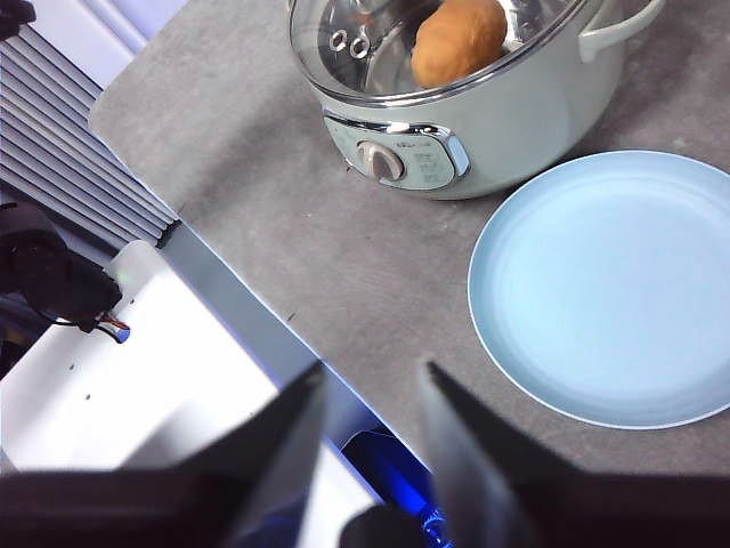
<question>Would the plate at (x=599, y=268) have to move rightward in the picture to reach its centre?</question>
<answer>No</answer>
<question>If you swept your eyes down from the top edge of the picture, which of the lid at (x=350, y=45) or the knob would you come to first?</question>
<answer>The lid</answer>
